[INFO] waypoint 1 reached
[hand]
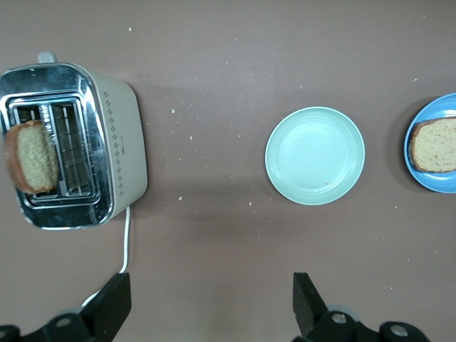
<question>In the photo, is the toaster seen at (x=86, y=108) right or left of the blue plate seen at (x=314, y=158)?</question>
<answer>left</answer>
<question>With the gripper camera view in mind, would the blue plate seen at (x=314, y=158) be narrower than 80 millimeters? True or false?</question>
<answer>false</answer>
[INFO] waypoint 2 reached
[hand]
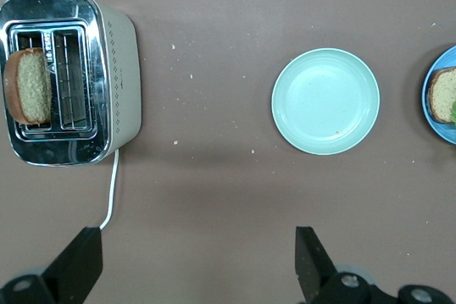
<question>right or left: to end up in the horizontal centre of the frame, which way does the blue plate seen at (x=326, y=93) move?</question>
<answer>left</answer>
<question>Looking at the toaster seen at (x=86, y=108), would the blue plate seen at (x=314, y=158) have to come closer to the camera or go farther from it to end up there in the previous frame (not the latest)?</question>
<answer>closer</answer>
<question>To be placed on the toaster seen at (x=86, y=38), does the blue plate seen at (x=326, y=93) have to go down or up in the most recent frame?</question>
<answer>up</answer>
